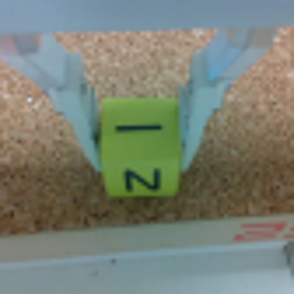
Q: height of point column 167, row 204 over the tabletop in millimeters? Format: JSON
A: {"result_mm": 0}
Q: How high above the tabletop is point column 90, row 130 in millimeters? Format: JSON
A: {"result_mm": 39}
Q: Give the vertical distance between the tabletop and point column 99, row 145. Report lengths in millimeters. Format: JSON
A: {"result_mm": 32}
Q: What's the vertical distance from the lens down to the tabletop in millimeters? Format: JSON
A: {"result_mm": 167}
